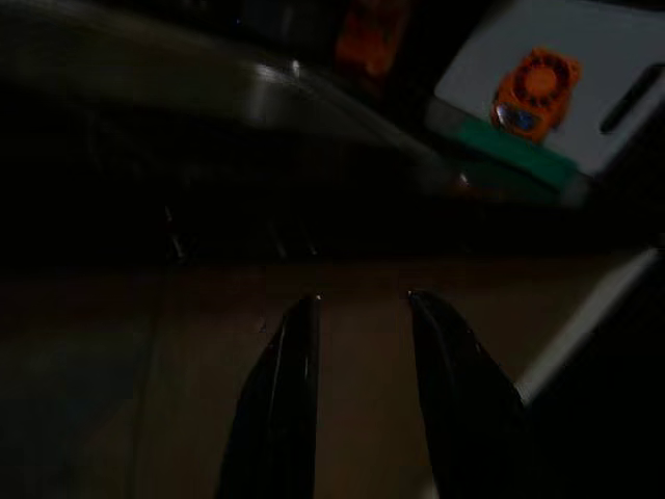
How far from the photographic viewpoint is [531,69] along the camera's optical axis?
536mm

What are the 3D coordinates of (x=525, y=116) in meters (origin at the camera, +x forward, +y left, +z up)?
(0.535, -0.244, 0.161)

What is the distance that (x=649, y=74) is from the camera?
18.90 inches

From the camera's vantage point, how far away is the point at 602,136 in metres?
0.509

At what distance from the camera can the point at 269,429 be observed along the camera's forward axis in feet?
0.224

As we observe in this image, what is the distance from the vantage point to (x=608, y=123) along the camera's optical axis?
50.4 cm

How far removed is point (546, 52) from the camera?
52.7 centimetres

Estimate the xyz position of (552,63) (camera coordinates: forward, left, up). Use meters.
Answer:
(0.524, -0.273, 0.224)

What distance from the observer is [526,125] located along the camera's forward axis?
0.533 meters

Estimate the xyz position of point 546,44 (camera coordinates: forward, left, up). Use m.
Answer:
(0.542, -0.274, 0.256)

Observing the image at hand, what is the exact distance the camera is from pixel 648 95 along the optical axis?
0.481 metres

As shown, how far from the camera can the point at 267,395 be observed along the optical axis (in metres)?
0.074
